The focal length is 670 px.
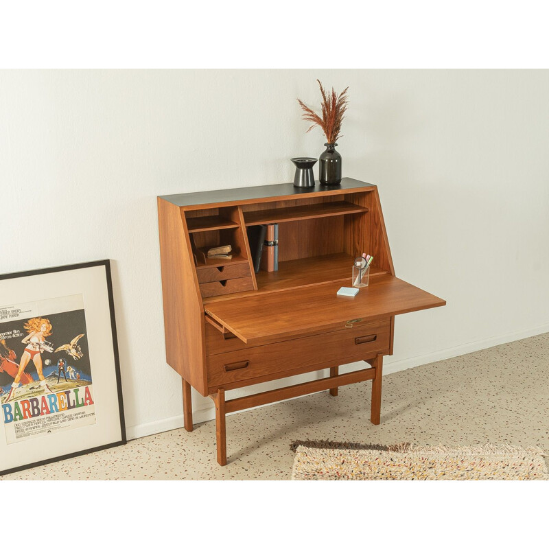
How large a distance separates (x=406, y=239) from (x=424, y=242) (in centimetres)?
14

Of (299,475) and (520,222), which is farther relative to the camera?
(520,222)

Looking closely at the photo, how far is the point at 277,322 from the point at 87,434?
45.0 inches

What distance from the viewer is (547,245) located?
14.7 ft

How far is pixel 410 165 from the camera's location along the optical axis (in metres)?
3.73

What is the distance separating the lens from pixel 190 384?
3172mm

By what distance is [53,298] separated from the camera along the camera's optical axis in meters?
2.96

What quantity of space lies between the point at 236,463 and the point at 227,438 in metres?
0.23

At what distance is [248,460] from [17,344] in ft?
3.83

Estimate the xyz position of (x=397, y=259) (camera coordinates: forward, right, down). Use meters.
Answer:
(3.83, 0.71, -0.08)

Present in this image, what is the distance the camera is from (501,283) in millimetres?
4332

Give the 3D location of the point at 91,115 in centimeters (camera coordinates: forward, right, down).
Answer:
(283, -78, -67)

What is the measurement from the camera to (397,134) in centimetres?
363

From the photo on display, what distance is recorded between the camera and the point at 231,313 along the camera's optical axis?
9.25ft

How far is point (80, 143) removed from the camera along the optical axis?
9.33ft

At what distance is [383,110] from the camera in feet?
11.6

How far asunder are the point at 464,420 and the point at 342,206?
1283 millimetres

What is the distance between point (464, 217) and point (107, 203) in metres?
2.17

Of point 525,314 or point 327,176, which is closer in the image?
point 327,176

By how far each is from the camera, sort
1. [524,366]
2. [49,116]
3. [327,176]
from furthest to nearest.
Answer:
[524,366] → [327,176] → [49,116]

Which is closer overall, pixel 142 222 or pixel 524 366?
pixel 142 222

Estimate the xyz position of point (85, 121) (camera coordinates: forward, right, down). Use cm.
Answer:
(283, -80, -65)

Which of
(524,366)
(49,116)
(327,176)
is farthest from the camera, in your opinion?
(524,366)
